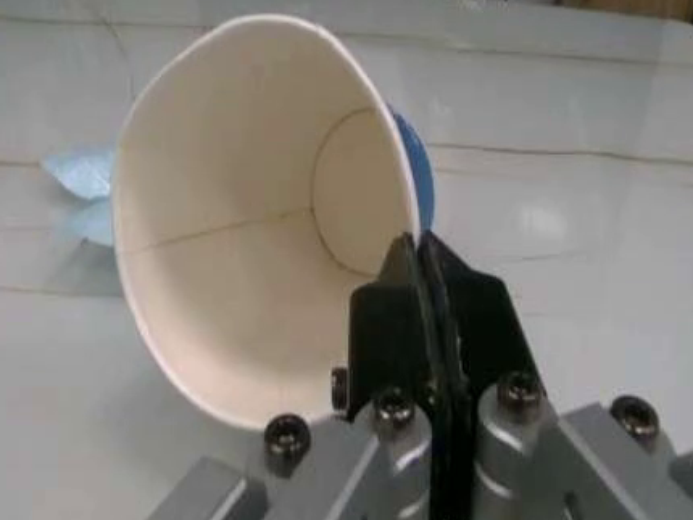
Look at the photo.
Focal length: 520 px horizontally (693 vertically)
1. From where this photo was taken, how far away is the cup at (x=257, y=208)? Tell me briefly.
About 17.4 centimetres from the camera.
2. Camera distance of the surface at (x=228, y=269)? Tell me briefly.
Roughly 16.7 centimetres from the viewpoint.
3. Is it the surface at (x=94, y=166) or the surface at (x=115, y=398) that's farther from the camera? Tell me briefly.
The surface at (x=94, y=166), I'd say.
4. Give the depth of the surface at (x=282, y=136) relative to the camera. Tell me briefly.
About 16.7 centimetres.
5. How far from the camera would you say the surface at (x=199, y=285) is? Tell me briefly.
About 16.0 centimetres.
